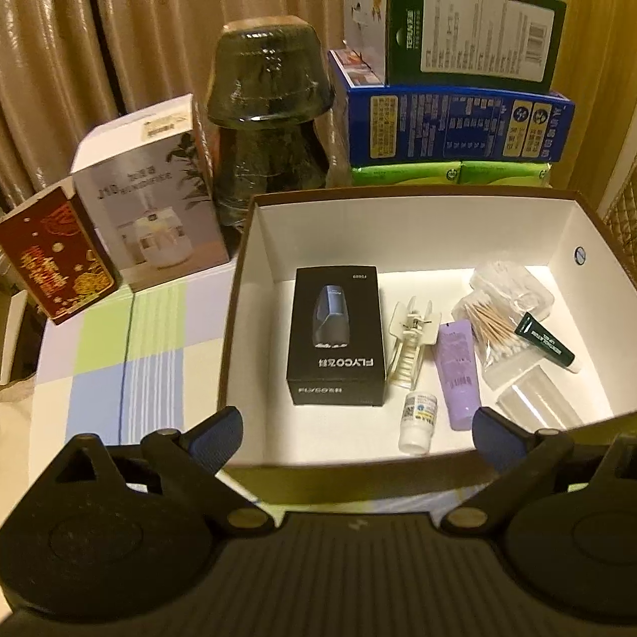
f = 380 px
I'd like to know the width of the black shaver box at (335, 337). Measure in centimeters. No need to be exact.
approximately 8 centimeters
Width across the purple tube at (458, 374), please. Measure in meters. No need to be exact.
approximately 0.03 meters
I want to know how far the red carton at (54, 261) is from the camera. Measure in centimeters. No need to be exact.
approximately 32 centimeters
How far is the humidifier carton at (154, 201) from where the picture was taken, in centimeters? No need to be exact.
approximately 33 centimeters
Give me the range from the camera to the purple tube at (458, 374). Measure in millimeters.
approximately 318 millimeters
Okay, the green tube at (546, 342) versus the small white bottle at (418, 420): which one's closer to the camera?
the small white bottle
